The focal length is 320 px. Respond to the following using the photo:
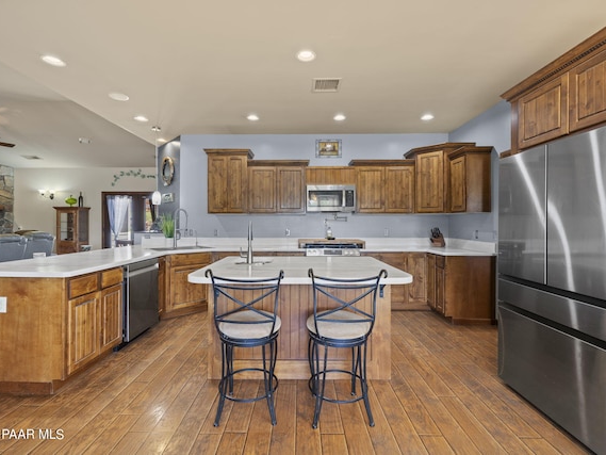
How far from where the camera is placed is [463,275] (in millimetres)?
4064

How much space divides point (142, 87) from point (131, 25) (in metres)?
1.19

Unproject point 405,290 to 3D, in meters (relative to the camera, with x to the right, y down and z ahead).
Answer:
(1.45, 0.89, 4.64)

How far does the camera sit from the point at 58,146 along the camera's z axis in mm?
7513

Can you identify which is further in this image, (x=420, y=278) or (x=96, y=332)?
(x=420, y=278)

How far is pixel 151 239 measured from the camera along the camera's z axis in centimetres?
491

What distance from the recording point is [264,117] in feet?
14.8

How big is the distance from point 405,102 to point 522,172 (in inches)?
82.1

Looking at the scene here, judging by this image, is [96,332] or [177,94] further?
[177,94]

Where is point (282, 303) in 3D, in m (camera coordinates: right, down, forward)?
(-0.16, 0.60, 2.58)

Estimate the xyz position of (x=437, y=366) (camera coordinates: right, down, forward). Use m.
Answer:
(1.18, 1.22, 2.86)

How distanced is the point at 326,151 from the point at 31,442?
4.76 meters

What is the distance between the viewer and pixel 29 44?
2652 millimetres

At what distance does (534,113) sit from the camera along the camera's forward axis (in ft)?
7.61

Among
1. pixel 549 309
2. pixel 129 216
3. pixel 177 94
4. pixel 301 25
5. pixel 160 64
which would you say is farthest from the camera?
pixel 129 216

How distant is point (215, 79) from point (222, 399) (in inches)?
115

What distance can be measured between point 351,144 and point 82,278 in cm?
424

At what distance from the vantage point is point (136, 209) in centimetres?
906

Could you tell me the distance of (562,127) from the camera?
2.07 m

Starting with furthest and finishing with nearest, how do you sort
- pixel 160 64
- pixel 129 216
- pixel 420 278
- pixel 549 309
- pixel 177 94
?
pixel 129 216
pixel 420 278
pixel 177 94
pixel 160 64
pixel 549 309

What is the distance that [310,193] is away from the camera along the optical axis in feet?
16.6

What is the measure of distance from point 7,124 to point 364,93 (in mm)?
7095
